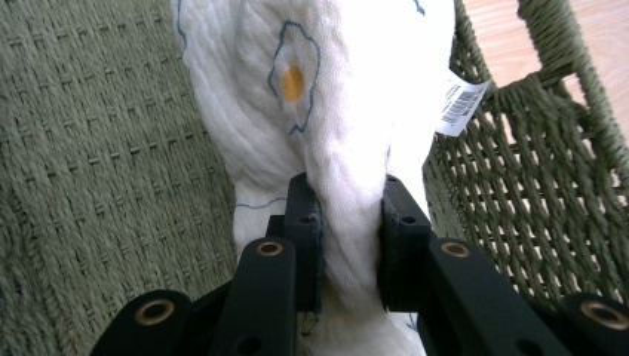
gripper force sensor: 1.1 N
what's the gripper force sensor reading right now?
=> the gripper force sensor reads 1.1 N.
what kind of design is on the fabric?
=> it has blue outlined shapes, including a flower-like one with a yellow-orange center.
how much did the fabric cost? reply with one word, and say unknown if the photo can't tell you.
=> unknown
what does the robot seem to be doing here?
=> it seems to be gripping a piece of cloth, either to pick it up from a woven basket or put it down there.
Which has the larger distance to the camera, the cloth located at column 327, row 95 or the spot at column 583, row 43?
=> the spot at column 583, row 43
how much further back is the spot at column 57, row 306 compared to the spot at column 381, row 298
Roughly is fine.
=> about 76 mm
